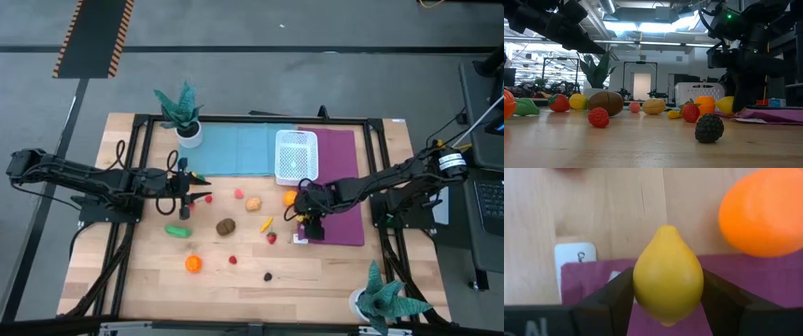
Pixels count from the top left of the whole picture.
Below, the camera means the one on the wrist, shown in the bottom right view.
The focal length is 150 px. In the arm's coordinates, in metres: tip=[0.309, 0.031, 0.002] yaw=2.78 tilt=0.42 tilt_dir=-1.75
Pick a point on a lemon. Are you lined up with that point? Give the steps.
Lemon: pixel (668, 276)
Where the gripper would land: (667, 276)
Gap right in the image ≈ 0.000 m
Gap up in the image ≈ 0.003 m
Image right, in the arm's axes = (cos(yaw), sin(yaw)) = (cos(2.78), sin(2.78)) = (-0.935, 0.354)
Image up, in the arm's axes = (-sin(yaw), cos(yaw)) = (-0.354, -0.935)
Move = gap right × image right + gap up × image up = 0.000 × (-0.935, 0.354) + 0.003 × (-0.354, -0.935) = (-0.001, -0.003) m
New position = tip + move = (0.309, 0.031) + (-0.001, -0.003) = (0.308, 0.028) m
Length of the move = √((-0.001)² + (-0.003)²) = 0.003 m
Lined up (within 0.02 m)? 0.003 < 0.02, so yes
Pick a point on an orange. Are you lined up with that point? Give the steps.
Orange: pixel (761, 212)
Where the gripper would land: (667, 276)
Gap right in the image ≈ 0.049 m
Gap up in the image ≈ 0.037 m
Image right, in the arm's axes = (cos(yaw), sin(yaw)) = (cos(2.78), sin(2.78)) = (-0.935, 0.354)
Image up, in the arm's axes = (-sin(yaw), cos(yaw)) = (-0.354, -0.935)
Move = gap right × image right + gap up × image up = 0.049 × (-0.935, 0.354) + 0.037 × (-0.354, -0.935) = (-0.059, -0.017) m
New position = tip + move = (0.309, 0.031) + (-0.059, -0.017) = (0.250, 0.014) m
Length of the move = √((-0.059)² + (-0.017)²) = 0.061 m
Lined up (within 0.02 m)? 0.061 ≥ 0.02, so no
